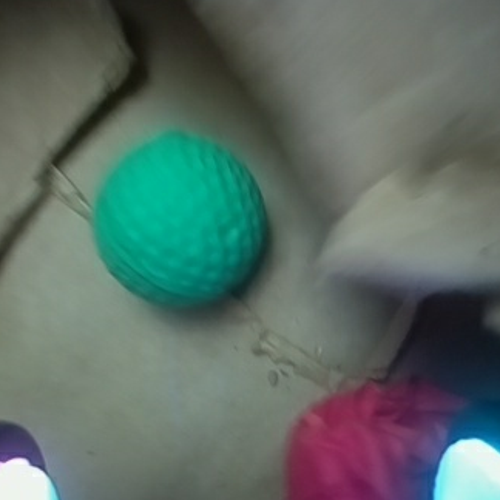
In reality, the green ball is 39 millimetres wide.
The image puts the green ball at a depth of 105 millimetres.
